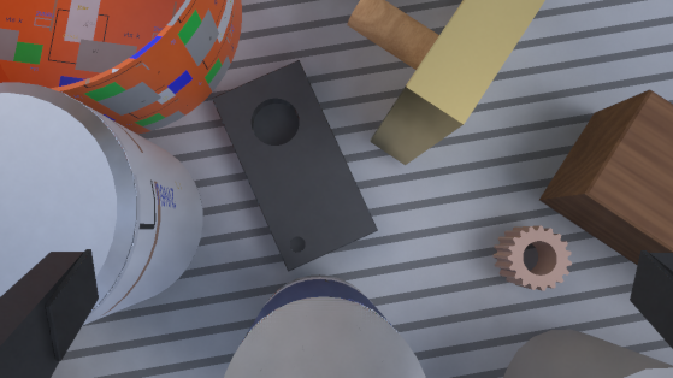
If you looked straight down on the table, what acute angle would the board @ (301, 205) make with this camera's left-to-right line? 65 degrees
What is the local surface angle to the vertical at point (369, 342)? 28 degrees
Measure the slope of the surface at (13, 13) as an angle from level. 0 degrees
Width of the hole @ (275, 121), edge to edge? 0.8 in
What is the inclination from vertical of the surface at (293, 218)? 90 degrees
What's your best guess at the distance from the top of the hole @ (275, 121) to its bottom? 0.4 in
